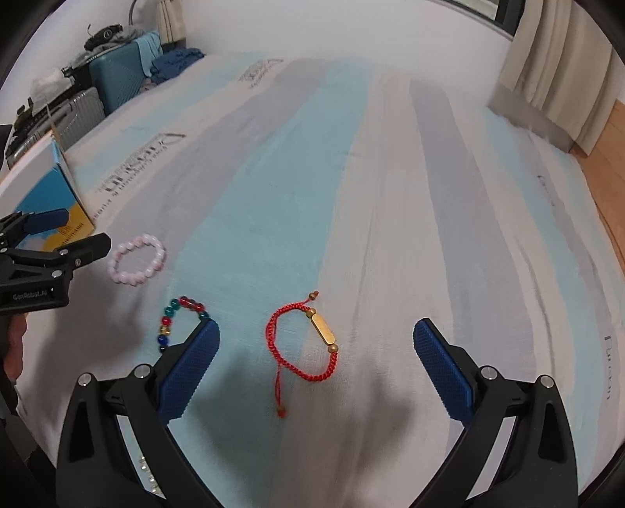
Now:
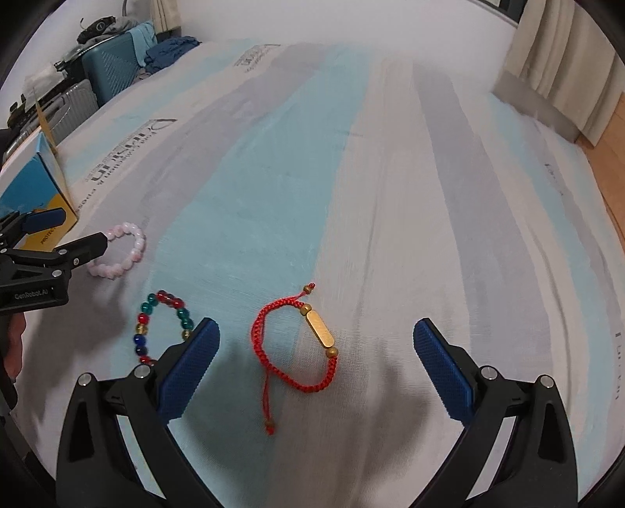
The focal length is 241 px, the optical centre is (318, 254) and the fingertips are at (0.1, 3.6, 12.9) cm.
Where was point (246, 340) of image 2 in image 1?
[261, 338]
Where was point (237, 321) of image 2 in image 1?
[251, 322]
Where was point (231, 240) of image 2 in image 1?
[244, 253]
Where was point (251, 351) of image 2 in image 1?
[265, 348]
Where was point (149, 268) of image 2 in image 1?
[170, 276]
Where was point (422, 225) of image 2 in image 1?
[414, 240]
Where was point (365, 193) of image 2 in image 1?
[363, 211]
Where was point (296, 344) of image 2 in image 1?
[303, 341]
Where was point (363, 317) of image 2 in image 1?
[360, 320]
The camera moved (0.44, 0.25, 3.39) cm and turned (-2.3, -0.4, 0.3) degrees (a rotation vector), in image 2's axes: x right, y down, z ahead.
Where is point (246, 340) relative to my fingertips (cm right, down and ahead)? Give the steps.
In image 1: (261, 338)
Lens distortion: too large to triangulate
Depth ≈ 15.9 cm
Right of the camera ≈ -5.2 cm
Down from the camera ≈ 6.1 cm
From the fingertips = (right, down, depth) - fingertips = (-5.2, 6.1, 15.9) - (0.1, 3.6, 12.9) = (-5.3, 2.5, 3.0) cm
Is that point where the fingertips would close? no
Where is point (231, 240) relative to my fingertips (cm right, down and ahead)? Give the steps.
In image 1: (244, 253)
Lens distortion: too large to triangulate
Depth ≈ 20.6 cm
Right of the camera ≈ -7.9 cm
Down from the camera ≈ -1.2 cm
From the fingertips = (right, down, depth) - fingertips = (-7.9, -1.2, 20.6) - (0.1, 3.6, 12.9) = (-8.0, -4.8, 7.7) cm
Is that point where the fingertips would close? no
